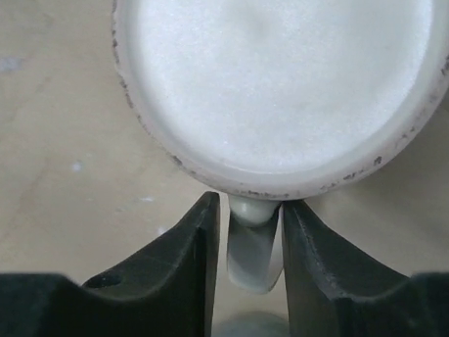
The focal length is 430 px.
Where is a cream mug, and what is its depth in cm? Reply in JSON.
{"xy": [291, 12], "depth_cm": 11.1}
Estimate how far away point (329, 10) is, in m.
0.109
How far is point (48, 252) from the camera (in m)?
0.289
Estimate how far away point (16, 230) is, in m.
0.296
